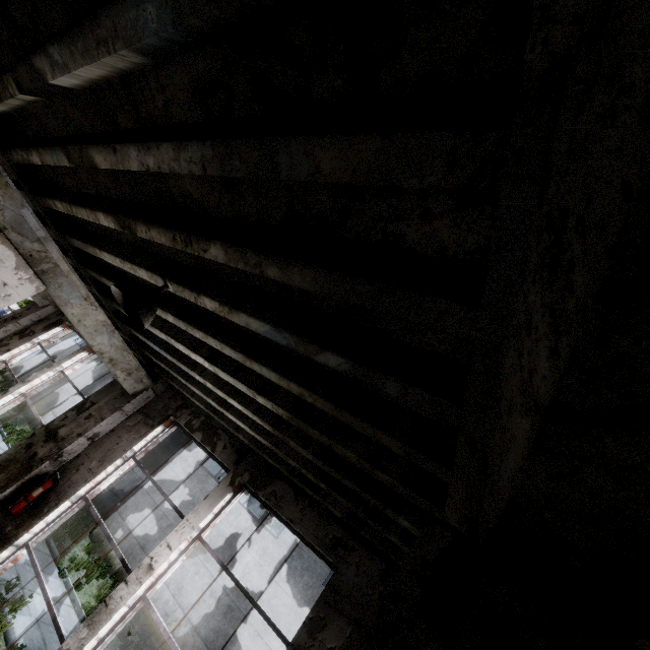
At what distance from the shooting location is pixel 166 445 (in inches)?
754

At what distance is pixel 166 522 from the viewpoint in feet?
46.6

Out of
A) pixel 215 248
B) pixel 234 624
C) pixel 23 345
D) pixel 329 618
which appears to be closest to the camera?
pixel 215 248

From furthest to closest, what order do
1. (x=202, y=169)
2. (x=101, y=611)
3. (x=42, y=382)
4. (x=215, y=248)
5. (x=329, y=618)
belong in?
(x=42, y=382), (x=101, y=611), (x=329, y=618), (x=215, y=248), (x=202, y=169)

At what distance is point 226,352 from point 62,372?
6827 mm

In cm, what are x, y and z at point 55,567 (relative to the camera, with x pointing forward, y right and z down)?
(983, -815, 733)

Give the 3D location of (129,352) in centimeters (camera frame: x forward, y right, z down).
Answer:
(551, -331, 47)

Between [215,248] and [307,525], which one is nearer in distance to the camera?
[215,248]

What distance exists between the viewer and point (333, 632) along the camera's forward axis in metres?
3.22

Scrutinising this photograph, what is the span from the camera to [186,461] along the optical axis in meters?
16.4

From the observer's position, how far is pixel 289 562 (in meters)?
12.4

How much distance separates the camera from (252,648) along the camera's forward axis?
10.6 metres

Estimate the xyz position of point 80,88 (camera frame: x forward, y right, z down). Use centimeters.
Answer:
(226, -170, -164)

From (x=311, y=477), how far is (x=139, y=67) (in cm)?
360

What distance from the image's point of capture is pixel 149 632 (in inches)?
445

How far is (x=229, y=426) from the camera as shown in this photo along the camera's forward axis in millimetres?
4734

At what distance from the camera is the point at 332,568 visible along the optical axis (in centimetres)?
374

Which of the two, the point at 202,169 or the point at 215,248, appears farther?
the point at 215,248

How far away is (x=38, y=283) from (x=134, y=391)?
7.91ft

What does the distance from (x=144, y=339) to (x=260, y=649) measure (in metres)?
11.7

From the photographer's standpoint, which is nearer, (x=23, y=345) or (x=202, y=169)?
(x=202, y=169)

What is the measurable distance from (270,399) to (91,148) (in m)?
2.34

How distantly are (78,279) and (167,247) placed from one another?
9.07 ft
